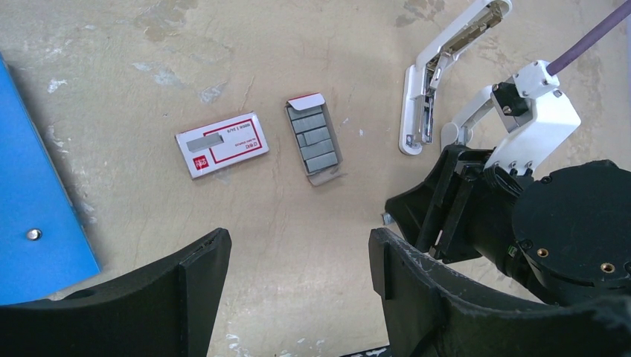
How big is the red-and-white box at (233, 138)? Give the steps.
Physical span ≈ 6.8 cm
Endpoints: (183, 157), (261, 129)
Span in the image = sqrt((261 - 183)^2 + (157 - 129)^2) = 83 px
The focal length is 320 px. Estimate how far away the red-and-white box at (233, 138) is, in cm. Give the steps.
Distance = focal length * physical span / span in the image = 320 * 6.8 / 83 = 26.2 cm
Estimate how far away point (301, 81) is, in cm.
31.5
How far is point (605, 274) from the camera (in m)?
0.130
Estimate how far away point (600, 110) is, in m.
0.569
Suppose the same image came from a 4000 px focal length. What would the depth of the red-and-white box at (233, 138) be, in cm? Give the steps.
Distance = focal length * physical span / span in the image = 4000 * 6.8 / 83 = 327.7 cm
